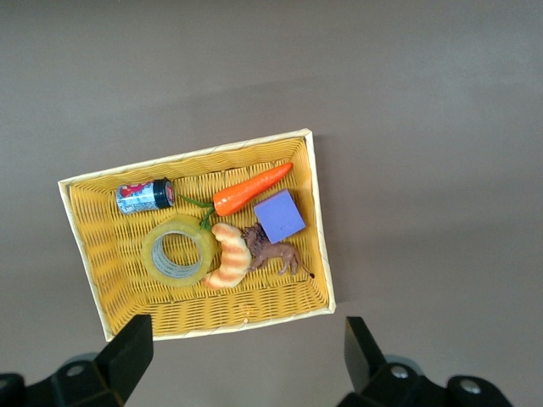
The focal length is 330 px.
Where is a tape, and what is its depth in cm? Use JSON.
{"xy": [172, 275], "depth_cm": 54.1}
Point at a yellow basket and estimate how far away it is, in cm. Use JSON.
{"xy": [266, 298], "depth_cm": 56.6}
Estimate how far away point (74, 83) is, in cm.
53.3
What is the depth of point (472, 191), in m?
0.55
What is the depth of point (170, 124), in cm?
54.0
